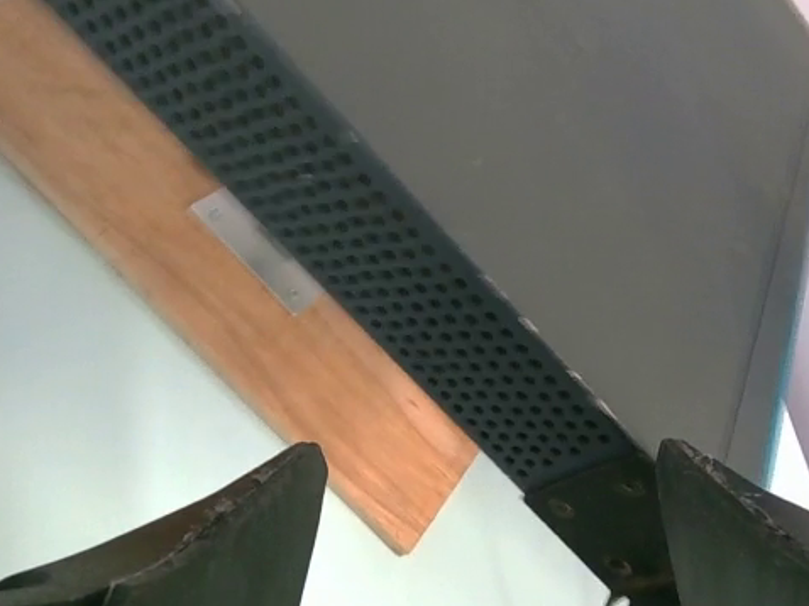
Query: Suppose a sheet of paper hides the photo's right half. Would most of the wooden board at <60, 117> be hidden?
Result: No.
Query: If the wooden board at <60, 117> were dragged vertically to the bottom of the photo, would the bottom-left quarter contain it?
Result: Yes.
